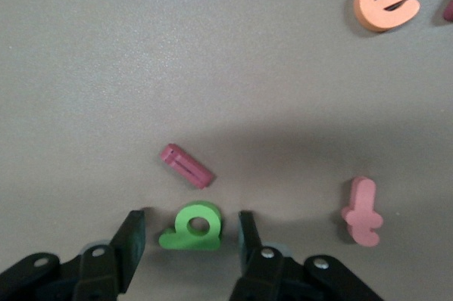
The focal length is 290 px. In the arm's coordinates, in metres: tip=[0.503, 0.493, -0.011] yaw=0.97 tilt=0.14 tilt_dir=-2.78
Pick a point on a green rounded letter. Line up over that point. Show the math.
Green rounded letter: at (196, 228)
Where the gripper would land: (193, 227)
Error right in the image ≈ 0.002 m
Error up in the image ≈ 0.002 m
Image right, in the arm's axes = (cos(yaw), sin(yaw)) = (cos(0.97), sin(0.97)) = (0.565, 0.825)
Image up, in the arm's axes = (-sin(yaw), cos(yaw)) = (-0.825, 0.565)
Move = error right * image right + error up * image up = 0.002 * (0.565, 0.825) + 0.002 * (-0.825, 0.565) = (-0.001, 0.003) m
Target = tip + move = (0.503, 0.493) + (-0.001, 0.003) = (0.502, 0.496) m
Distance to move = sqrt((-0.001)^2 + 0.003^2) = 0.003 m
Lined up to begin with (within 0.02 m)? 0.003 < 0.02, so yes
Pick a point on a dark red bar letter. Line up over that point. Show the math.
Dark red bar letter: at (186, 165)
Where the gripper would land: (193, 227)
Error right in the image ≈ 0.000 m
Error up in the image ≈ 0.037 m
Image right, in the arm's axes = (cos(yaw), sin(yaw)) = (cos(0.97), sin(0.97)) = (0.565, 0.825)
Image up, in the arm's axes = (-sin(yaw), cos(yaw)) = (-0.825, 0.565)
Move = error right * image right + error up * image up = 0.000 * (0.565, 0.825) + 0.037 * (-0.825, 0.565) = (-0.031, 0.021) m
Target = tip + move = (0.503, 0.493) + (-0.031, 0.021) = (0.472, 0.514) m
Distance to move = sqrt((-0.031)^2 + 0.021^2) = 0.037 m
Lined up to begin with (within 0.02 m)? 0.037 >= 0.02, so no
